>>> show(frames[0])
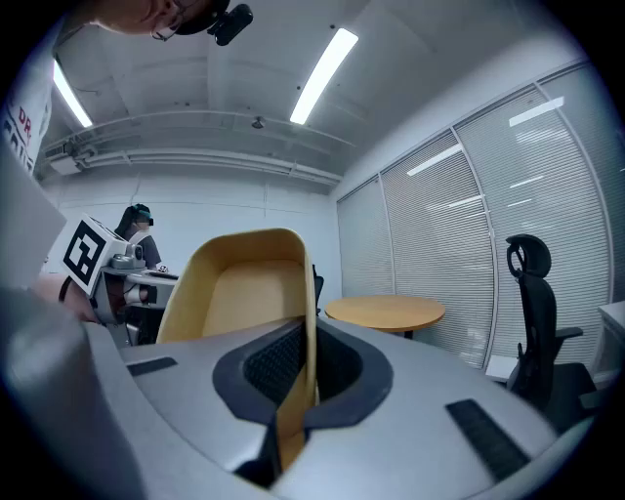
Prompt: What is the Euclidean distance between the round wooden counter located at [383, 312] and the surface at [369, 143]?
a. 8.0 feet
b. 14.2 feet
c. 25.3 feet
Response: a. 8.0 feet

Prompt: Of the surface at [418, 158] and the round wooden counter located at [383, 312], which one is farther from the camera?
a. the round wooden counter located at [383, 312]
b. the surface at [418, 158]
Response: b. the surface at [418, 158]

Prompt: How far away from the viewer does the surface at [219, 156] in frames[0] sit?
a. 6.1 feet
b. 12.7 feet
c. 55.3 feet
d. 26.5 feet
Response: a. 6.1 feet

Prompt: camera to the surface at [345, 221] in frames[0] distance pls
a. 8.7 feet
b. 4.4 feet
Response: a. 8.7 feet

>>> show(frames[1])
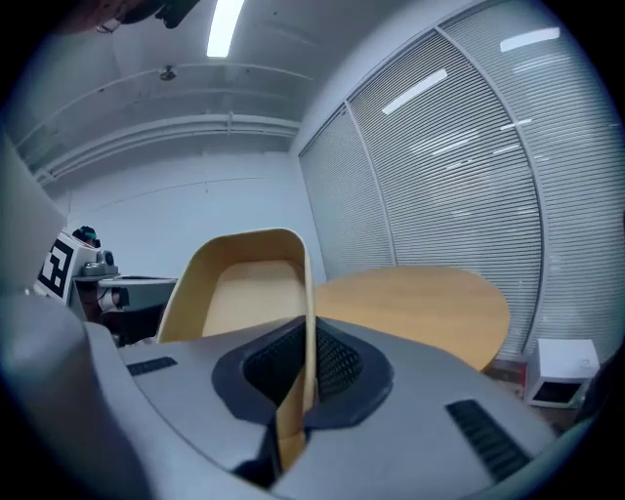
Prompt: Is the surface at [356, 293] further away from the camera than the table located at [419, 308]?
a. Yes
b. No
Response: a. Yes

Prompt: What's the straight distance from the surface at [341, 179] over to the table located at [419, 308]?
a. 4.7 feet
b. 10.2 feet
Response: a. 4.7 feet

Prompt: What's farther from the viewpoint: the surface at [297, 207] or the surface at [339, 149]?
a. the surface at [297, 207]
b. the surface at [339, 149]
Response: a. the surface at [297, 207]

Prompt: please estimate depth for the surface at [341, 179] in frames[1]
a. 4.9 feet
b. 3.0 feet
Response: a. 4.9 feet

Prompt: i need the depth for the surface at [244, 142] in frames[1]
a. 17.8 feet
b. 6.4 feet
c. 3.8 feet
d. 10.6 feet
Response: b. 6.4 feet

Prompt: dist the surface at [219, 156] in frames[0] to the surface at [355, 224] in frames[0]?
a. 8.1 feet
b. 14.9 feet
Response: a. 8.1 feet

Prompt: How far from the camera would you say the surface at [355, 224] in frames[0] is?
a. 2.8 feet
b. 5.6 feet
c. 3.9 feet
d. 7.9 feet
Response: d. 7.9 feet

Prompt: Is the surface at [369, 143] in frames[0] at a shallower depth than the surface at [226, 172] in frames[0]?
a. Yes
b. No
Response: a. Yes

